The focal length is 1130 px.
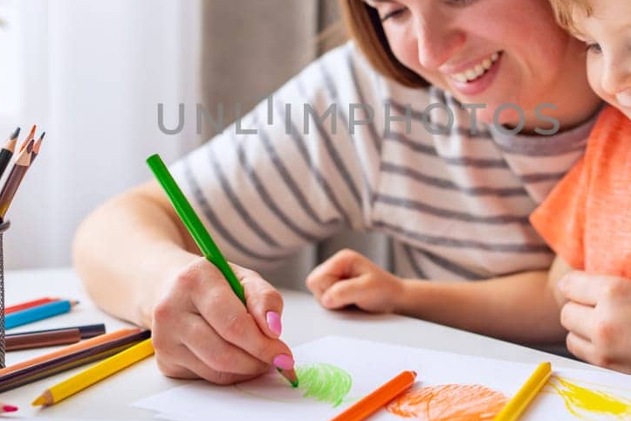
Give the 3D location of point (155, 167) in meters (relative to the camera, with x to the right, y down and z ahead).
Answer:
(-0.11, -0.03, 0.81)

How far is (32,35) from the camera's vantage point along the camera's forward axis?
1448mm

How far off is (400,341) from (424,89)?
0.38 metres

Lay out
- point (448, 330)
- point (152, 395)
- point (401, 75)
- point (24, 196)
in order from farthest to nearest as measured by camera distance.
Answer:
point (24, 196) > point (401, 75) > point (448, 330) > point (152, 395)

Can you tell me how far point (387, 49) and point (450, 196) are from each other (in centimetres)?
18

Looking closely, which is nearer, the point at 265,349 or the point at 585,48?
the point at 265,349

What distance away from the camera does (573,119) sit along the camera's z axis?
1161 millimetres

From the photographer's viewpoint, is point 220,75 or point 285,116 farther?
point 220,75

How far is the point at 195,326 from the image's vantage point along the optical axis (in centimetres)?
82

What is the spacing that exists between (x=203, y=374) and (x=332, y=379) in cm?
9

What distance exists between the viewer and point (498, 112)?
1.14m

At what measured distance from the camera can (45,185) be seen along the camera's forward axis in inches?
58.9

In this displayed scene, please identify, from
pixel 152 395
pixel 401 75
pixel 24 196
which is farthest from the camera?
pixel 24 196

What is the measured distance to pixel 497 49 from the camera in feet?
3.51

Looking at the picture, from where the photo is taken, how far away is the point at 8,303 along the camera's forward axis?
3.57 feet

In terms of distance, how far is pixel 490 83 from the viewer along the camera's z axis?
1.10 metres

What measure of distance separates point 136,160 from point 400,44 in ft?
1.82

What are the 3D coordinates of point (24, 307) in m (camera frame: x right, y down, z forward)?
(-0.27, 0.09, 1.05)

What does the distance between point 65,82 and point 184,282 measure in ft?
2.25

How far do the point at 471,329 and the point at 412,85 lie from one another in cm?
28

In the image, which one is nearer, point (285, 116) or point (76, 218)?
point (285, 116)

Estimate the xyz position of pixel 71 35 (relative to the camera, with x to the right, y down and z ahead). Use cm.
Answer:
(-32, -23, 147)

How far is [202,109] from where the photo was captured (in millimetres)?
1539
